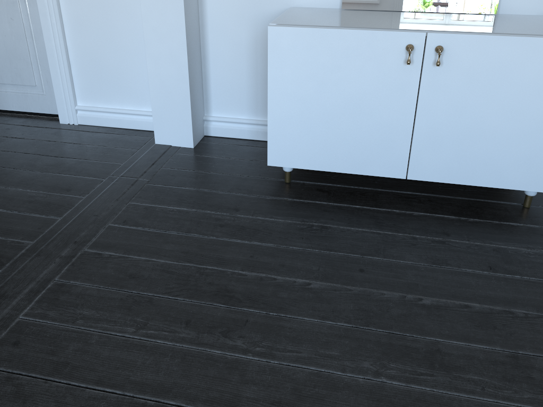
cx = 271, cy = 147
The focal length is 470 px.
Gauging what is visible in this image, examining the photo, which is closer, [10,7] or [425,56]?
[425,56]

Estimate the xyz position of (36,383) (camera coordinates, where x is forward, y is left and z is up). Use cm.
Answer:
(119, 60, -60)

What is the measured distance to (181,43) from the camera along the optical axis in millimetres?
2317

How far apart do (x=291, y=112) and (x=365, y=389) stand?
3.59 feet

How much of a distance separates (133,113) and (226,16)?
0.81 m

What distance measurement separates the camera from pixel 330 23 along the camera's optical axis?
5931mm

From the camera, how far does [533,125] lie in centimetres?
178

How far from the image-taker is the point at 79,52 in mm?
2674

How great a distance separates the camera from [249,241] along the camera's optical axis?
5.78 ft

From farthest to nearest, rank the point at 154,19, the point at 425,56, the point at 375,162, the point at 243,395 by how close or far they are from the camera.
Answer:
the point at 154,19 > the point at 375,162 > the point at 425,56 > the point at 243,395

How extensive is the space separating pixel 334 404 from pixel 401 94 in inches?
45.0

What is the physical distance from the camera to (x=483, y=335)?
1.35 metres

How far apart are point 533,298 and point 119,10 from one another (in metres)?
2.31

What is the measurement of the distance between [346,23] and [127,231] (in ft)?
15.9

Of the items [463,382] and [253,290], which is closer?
[463,382]

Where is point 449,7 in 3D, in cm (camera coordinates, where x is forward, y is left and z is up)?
(214, -82, 64)

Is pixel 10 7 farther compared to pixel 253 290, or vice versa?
pixel 10 7

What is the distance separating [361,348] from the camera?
4.27 feet

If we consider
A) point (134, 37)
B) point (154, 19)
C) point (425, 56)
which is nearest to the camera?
point (425, 56)

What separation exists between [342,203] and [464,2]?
1073 millimetres

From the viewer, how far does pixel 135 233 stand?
1.80 m

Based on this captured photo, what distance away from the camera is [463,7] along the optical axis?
213cm

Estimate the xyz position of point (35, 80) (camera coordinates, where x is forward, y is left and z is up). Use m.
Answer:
(2.88, 1.45, 0.41)
